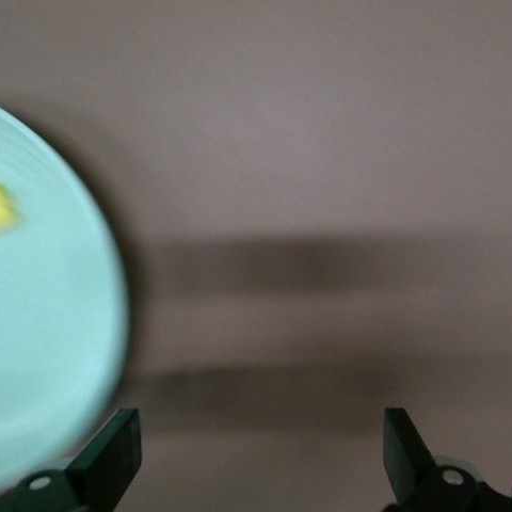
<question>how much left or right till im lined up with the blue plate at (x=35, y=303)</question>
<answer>Left by 11.6 cm</answer>
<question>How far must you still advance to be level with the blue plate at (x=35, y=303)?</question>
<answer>~4.4 cm</answer>
